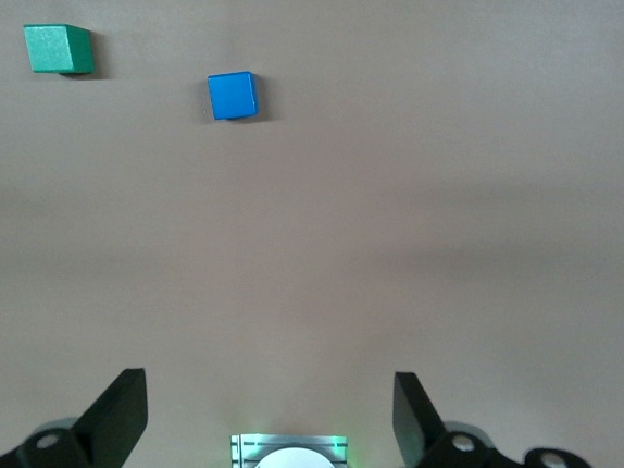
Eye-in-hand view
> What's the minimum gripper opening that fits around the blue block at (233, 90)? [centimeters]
4.9
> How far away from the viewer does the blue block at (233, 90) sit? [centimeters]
45.3
